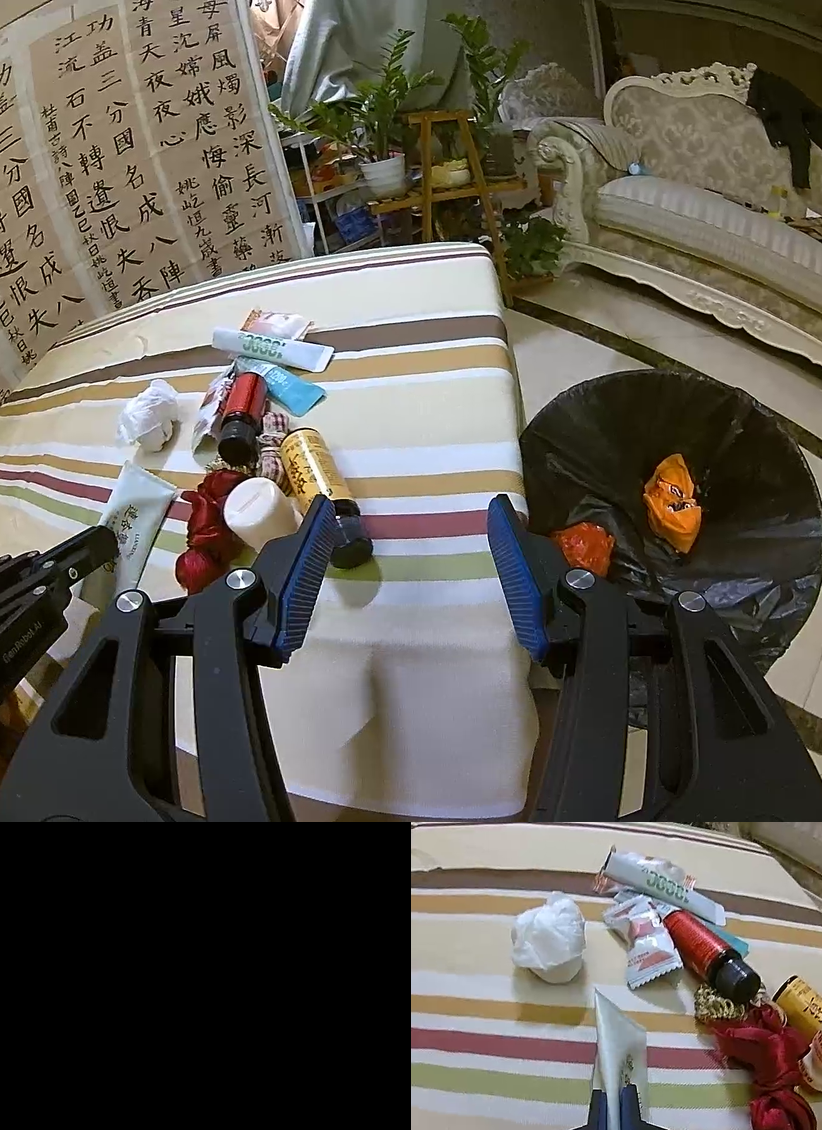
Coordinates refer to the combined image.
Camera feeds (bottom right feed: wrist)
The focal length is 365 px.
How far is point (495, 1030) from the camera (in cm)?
16.1
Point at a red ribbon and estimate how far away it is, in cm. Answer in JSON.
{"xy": [775, 1081], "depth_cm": 13.5}
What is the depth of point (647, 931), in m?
0.20
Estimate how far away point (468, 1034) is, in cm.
15.7
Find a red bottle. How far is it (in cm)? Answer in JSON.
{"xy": [706, 947], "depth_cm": 18.5}
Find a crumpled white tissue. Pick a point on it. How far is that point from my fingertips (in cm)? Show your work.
Where the fingertips would meet: at (612, 1106), depth ≈ 13.1 cm
Crumpled white tissue: at (548, 939), depth ≈ 16.5 cm
Forward = object depth - fingertip depth = 16.5 - 13.1 = 3.4 cm
Right of the fingertips ≈ -3.0 cm
Down from the fingertips ≈ -6.8 cm
Total distance = √(forward² + right² + down²) = √(3.4² + (-3.0)² + (-6.8)²) = 8.2 cm
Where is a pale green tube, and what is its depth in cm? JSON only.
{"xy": [618, 1040], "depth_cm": 13.3}
